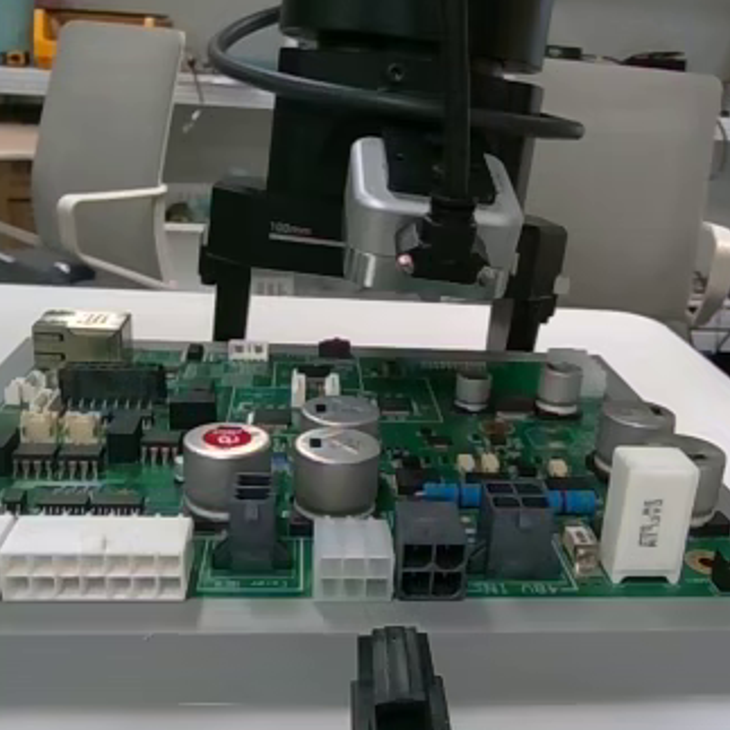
### Using the small white connector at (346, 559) as the origin, is the green circuit board at (419, 412) up or down along the image's vertical axis?
up

### Depth from the camera, the small white connector as reference: is the green circuit board at (419, 412) farther or closer?
farther

### Given a 3 centimeters finger opening, is the small white connector narrow enough?
Yep

